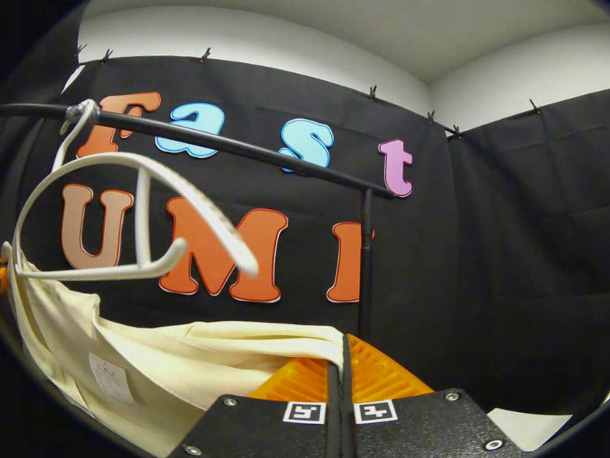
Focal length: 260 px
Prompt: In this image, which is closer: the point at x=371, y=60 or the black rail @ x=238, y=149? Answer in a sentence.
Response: Depth-wise, of the point at x=371, y=60 and the black rail @ x=238, y=149, the nearer is the black rail @ x=238, y=149.

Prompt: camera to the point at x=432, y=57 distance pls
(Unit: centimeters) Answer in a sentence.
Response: Looking through the camera, the point at x=432, y=57 is about 152.0 cm away.

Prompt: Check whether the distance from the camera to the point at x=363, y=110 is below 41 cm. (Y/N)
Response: N

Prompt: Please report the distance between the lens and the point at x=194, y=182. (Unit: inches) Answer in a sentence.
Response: Relative to the camera, the point at x=194, y=182 sits at a depth of 29.0 in.

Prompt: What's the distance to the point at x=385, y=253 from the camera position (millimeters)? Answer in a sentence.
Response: The range from the camera to the point at x=385, y=253 is 912 mm.

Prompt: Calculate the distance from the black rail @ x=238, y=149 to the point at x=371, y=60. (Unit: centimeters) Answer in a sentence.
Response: The black rail @ x=238, y=149 and the point at x=371, y=60 sit about 223.0 cm from each other.

